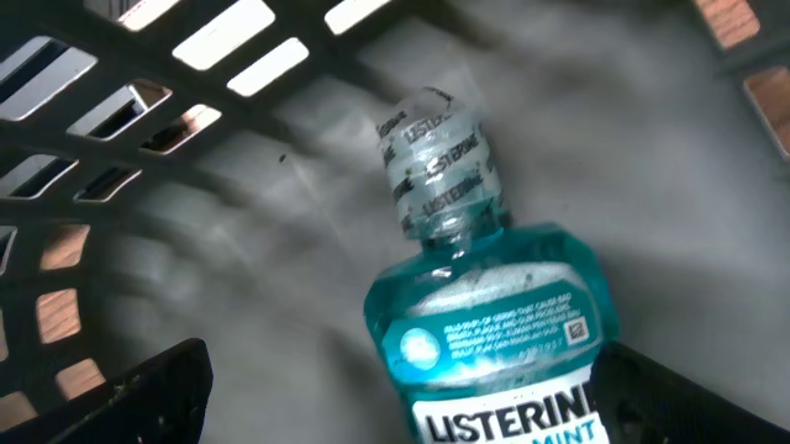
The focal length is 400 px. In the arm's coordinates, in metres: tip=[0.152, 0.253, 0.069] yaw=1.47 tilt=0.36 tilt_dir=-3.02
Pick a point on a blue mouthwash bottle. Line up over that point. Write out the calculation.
Blue mouthwash bottle: at (494, 310)
Where the gripper would land: (399, 339)
Error right in the image ≈ 0.025 m
Error up in the image ≈ 0.011 m
Image right, in the arm's axes = (cos(yaw), sin(yaw)) = (cos(1.47), sin(1.47)) = (0.101, 0.995)
Image up, in the arm's axes = (-sin(yaw), cos(yaw)) = (-0.995, 0.101)
Move = error right × image right + error up × image up = 0.025 × (0.101, 0.995) + 0.011 × (-0.995, 0.101) = (-0.008, 0.026) m
Target = tip + move = (0.152, 0.253) + (-0.008, 0.026) = (0.144, 0.279) m
Length of the move = √((-0.008)² + 0.026²) = 0.027 m
Lined up already (within 0.02 m)? 0.027 ≥ 0.02, so no
